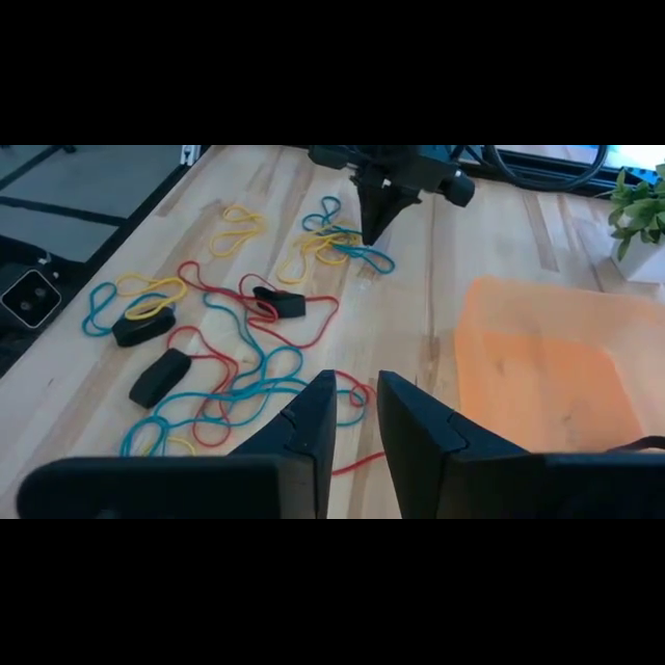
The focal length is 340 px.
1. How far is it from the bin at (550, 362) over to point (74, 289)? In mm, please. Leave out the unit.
502
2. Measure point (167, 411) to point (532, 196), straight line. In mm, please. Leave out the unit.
595
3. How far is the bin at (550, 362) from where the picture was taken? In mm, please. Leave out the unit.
343
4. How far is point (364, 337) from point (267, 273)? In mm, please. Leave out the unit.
138
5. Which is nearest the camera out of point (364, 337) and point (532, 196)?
point (364, 337)
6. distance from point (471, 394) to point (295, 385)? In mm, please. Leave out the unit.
164
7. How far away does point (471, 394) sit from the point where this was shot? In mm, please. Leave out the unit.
316
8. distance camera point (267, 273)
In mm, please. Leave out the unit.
394
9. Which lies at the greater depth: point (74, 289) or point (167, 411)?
point (74, 289)
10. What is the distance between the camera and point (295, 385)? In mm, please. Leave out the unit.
311
